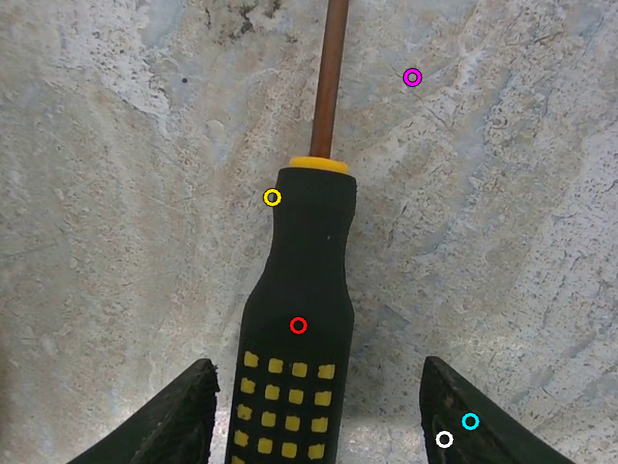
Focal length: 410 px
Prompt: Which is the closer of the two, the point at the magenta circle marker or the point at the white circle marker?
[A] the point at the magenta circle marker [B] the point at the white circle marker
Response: B

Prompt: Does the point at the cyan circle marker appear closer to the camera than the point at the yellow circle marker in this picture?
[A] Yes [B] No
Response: A

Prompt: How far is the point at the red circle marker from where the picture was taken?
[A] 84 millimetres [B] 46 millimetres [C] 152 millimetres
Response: A

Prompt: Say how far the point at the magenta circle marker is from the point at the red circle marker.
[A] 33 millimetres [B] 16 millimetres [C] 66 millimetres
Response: C

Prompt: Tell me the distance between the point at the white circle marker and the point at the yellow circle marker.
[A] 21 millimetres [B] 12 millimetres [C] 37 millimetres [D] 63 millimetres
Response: D

